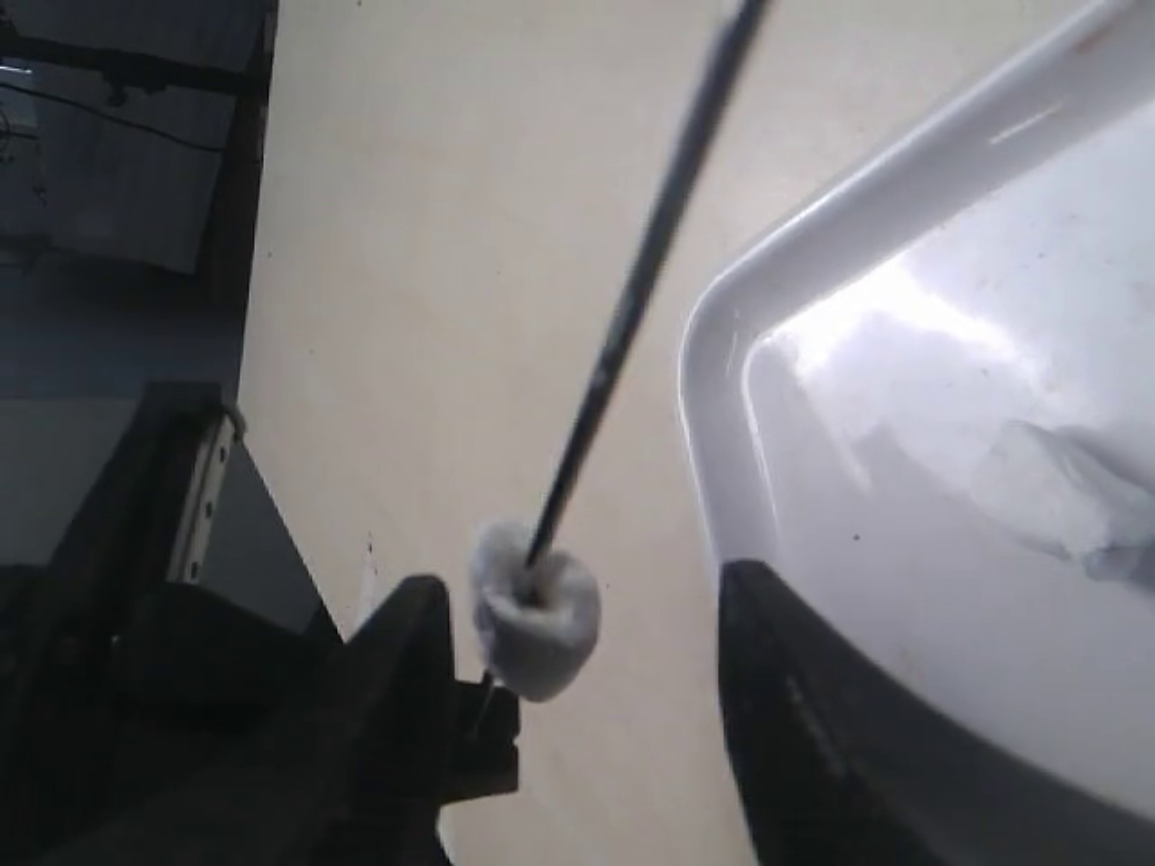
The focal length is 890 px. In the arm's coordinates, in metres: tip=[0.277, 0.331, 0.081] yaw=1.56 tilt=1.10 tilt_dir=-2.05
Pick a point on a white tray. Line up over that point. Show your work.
White tray: pixel (964, 289)
Going straight down, the gripper lands at: (1011, 598)
Error right in the image: about -0.009 m
Error up in the image: about 0.060 m
Image right, in the arm's axes = (cos(yaw), sin(yaw)) = (cos(1.56), sin(1.56)) = (0.011, 1.000)
Image up, in the arm's axes = (-sin(yaw), cos(yaw)) = (-1.000, 0.011)
Move = error right * image right + error up * image up = -0.009 * (0.011, 1.000) + 0.060 * (-1.000, 0.011) = (-0.060, -0.008) m
Target = tip + move = (0.277, 0.331) + (-0.060, -0.008) = (0.217, 0.323) m
Length of the move = sqrt((-0.060)^2 + (-0.008)^2) = 0.061 m
Lined up before moving (within 0.02 m)? 0.061 >= 0.02, so no
